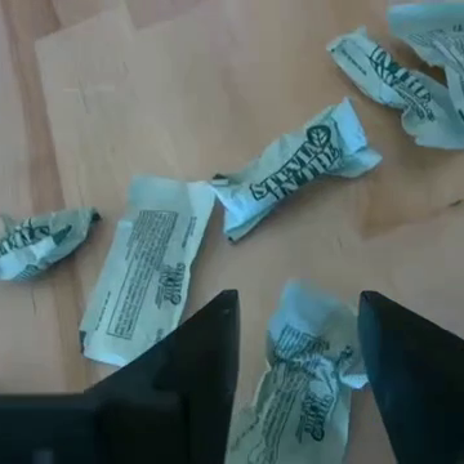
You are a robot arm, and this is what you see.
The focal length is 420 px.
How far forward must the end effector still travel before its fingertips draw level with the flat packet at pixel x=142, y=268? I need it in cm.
2.2 cm
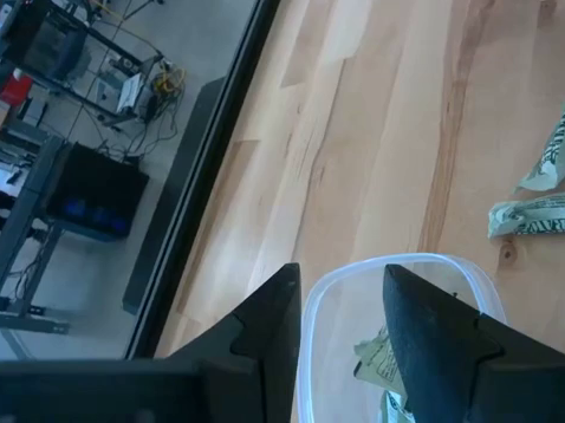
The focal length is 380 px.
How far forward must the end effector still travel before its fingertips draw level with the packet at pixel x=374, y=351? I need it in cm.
3.7 cm
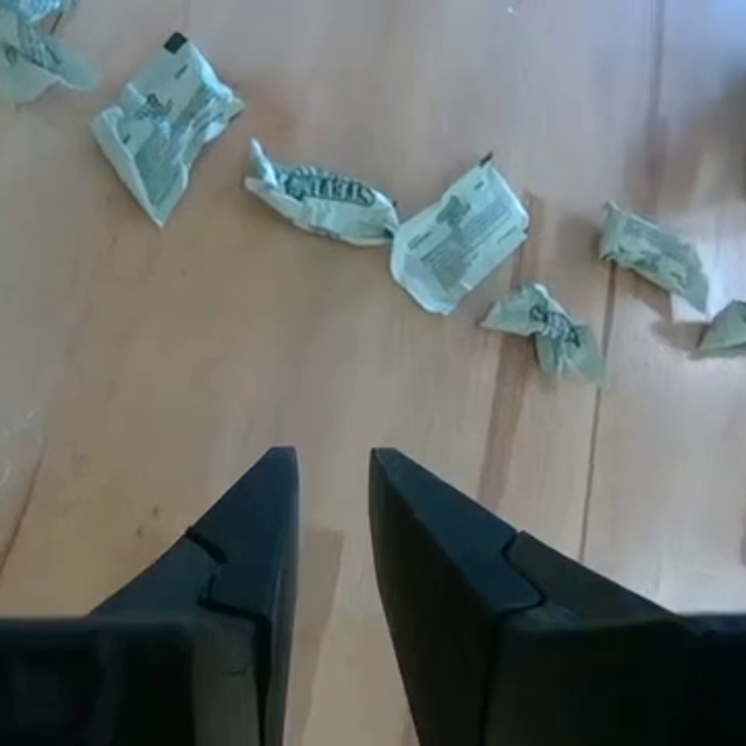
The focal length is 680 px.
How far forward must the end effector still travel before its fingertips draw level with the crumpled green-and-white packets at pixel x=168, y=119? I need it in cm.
11.1 cm
